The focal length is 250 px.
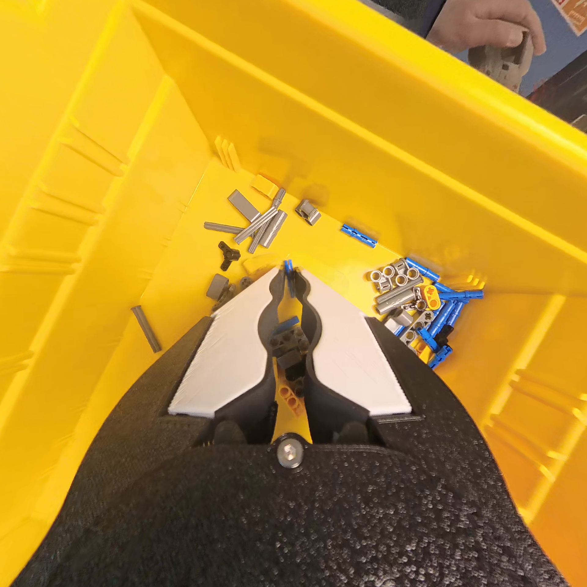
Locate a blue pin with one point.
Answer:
(289,279)

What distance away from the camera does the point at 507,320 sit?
0.125m

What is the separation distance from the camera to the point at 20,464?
0.428 ft

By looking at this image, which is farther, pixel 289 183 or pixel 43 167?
pixel 289 183

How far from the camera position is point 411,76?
5.8cm

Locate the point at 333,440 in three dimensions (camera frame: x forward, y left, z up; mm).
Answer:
(124, -20, -74)

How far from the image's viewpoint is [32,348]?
106 millimetres

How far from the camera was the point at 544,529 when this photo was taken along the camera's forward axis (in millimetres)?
82

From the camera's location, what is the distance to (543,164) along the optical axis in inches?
2.39

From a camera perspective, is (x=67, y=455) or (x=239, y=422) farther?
(x=67, y=455)

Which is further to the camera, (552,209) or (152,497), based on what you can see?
(552,209)

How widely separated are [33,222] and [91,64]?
54mm

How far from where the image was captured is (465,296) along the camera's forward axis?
0.147 m

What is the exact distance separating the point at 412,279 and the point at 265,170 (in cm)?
10.8

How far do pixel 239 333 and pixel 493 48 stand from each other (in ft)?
0.556

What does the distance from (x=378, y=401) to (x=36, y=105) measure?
4.96 inches

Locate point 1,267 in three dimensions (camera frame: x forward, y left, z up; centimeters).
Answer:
(8.1, 9.5, 0.8)

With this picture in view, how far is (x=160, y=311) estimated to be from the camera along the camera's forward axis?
0.155 meters
